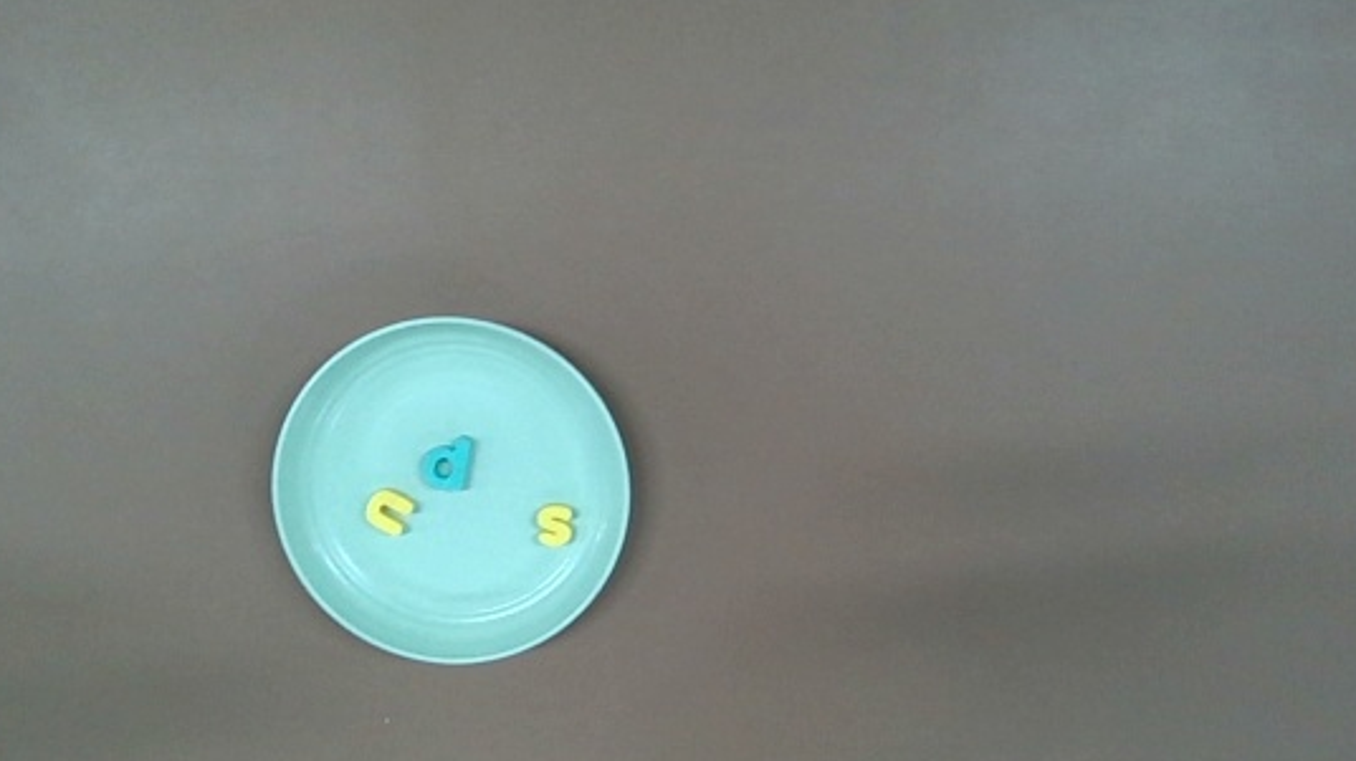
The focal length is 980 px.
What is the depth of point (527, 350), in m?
0.54
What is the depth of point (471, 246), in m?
0.54
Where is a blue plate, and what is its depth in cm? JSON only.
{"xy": [454, 549], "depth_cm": 57.3}
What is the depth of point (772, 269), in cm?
54.7
